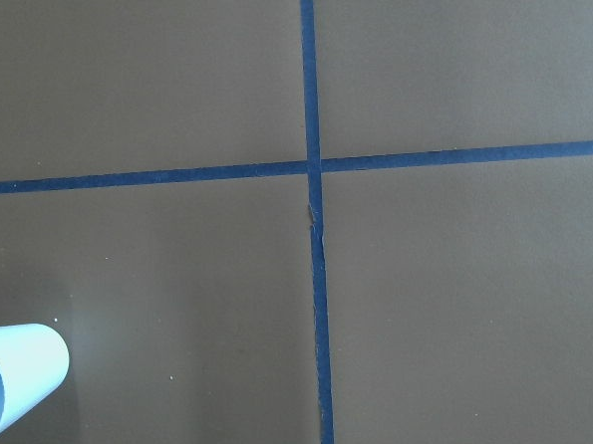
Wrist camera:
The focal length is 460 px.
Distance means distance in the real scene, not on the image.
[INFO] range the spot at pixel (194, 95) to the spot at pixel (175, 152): 4.7 cm
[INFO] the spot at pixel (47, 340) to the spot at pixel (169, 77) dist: 22.3 cm
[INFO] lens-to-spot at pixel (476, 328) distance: 33.4 cm
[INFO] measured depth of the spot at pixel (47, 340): 34.8 cm
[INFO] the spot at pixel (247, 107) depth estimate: 35.4 cm
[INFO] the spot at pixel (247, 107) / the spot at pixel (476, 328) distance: 23.7 cm
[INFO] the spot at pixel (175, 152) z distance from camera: 36.1 cm
